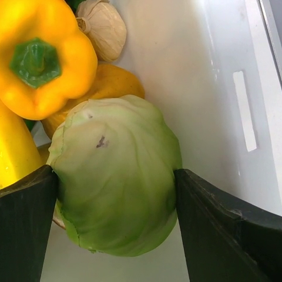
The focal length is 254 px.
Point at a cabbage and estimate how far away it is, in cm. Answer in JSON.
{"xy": [113, 159], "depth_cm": 12.5}
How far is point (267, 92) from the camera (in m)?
0.276
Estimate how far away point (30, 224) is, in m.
0.099
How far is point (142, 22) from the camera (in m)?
0.180
